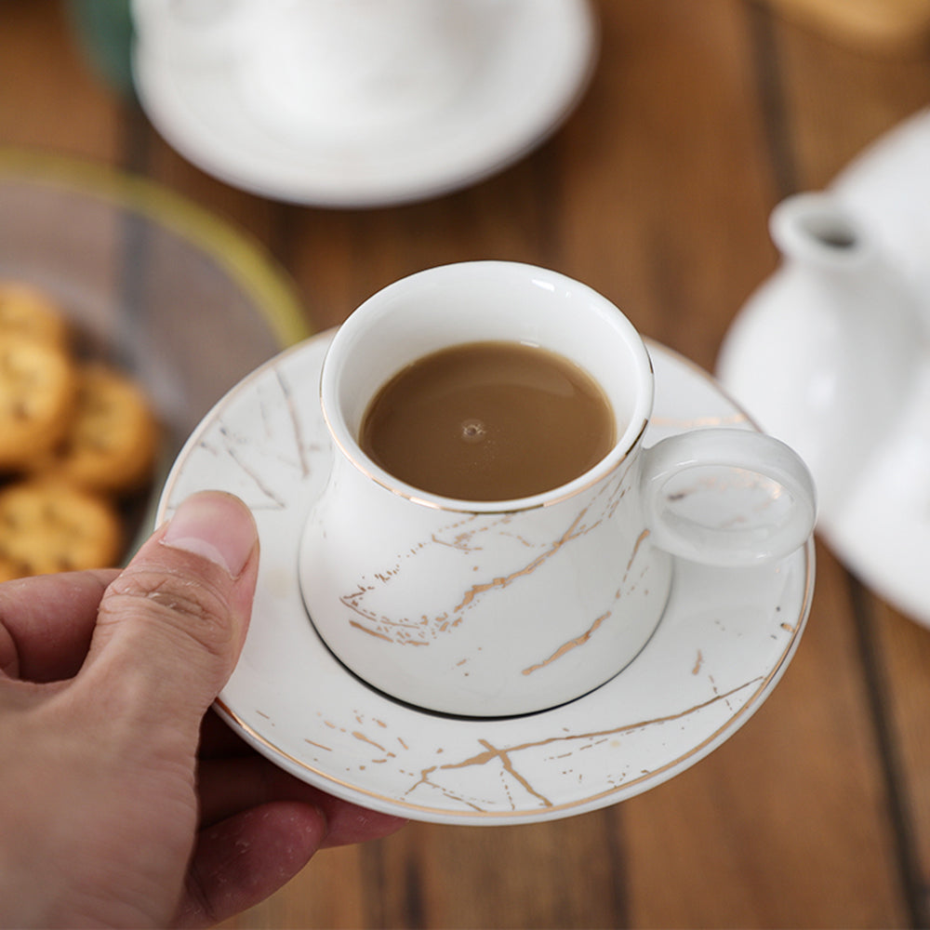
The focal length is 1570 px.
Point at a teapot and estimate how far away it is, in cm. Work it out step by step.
Position in the image: (826, 343)
Edges: (823, 192), (829, 513)
Span in pixels = √((829 − 823)² + (513 − 192)²) = 321 px
True span ≈ 9.1 cm
Distance from the camera = focal length × true span ÷ span in pixels = 1570 × 9.1 ÷ 321 = 44.5 cm
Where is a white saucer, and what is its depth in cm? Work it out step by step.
Position in the image: (447, 751)
Edges: (159, 519), (754, 710)
Span in pixels = √((754 − 159)² + (710 − 519)²) = 625 px
True span ≈ 13.2 cm
Distance from the camera = focal length × true span ÷ span in pixels = 1570 × 13.2 ÷ 625 = 33.2 cm
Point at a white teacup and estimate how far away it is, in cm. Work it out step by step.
Position in the image: (538, 548)
Edges: (299, 559), (794, 455)
Span in pixels = √((794 − 299)² + (559 − 455)²) = 506 px
True span ≈ 10.4 cm
Distance from the camera = focal length × true span ÷ span in pixels = 1570 × 10.4 ÷ 506 = 32.3 cm
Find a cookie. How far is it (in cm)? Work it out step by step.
Position in the image: (106, 435)
Edges: (95, 491), (117, 371)
Span in pixels = √((117 − 95)² + (491 − 371)²) = 122 px
True span ≈ 4.0 cm
Distance from the camera = focal length × true span ÷ span in pixels = 1570 × 4.0 ÷ 122 = 51.5 cm
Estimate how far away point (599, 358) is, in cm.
32.8
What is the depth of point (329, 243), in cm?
56.2
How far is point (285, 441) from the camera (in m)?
0.363
